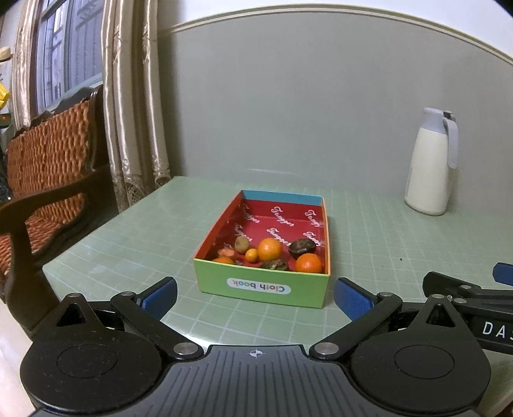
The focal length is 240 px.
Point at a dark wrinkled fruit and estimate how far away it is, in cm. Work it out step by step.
Location: (301, 246)
Edges: (289, 252), (315, 242)
Apparent size = sqrt((315 - 289)^2 + (252 - 242)^2) = 28 px
Actual size ≈ 4.2 cm
Depth = focal length * actual size / apparent size = 240 * 4.2 / 28 = 36.0 cm
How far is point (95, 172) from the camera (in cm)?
66.7
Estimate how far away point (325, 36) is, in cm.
47.6
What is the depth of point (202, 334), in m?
0.241
